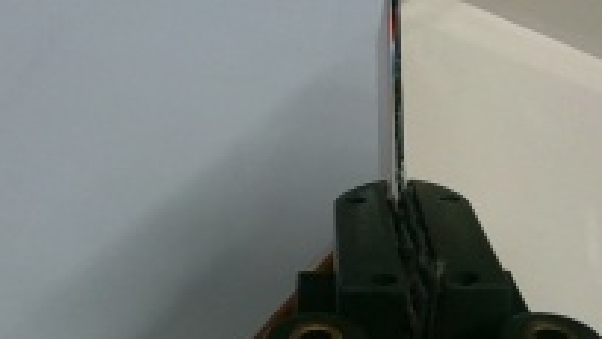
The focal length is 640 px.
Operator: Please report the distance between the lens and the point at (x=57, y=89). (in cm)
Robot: Maybe 27 cm.
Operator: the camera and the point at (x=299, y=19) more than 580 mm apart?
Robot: no
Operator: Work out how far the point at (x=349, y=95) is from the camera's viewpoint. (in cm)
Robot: Depth: 29 cm.
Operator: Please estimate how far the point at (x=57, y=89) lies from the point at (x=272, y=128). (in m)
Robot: The distance is about 0.09 m.
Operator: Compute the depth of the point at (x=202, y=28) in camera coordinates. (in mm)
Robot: The depth is 301 mm.
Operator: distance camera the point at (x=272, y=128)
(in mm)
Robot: Roughly 273 mm.
